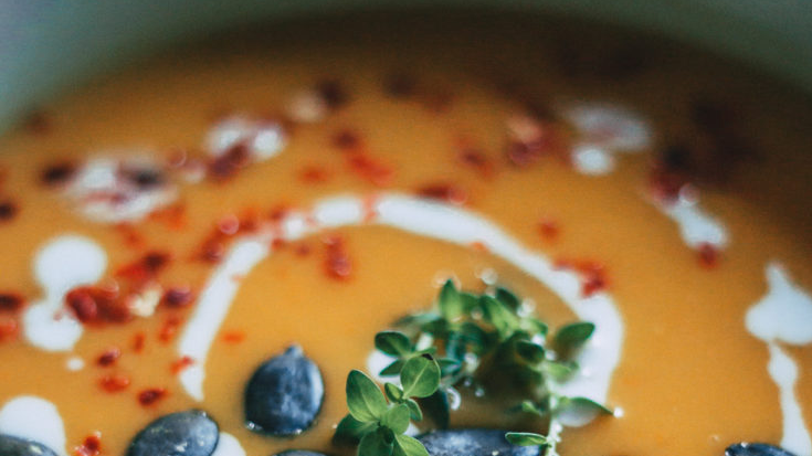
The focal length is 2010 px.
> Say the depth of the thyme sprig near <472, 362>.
About 0.190 metres.
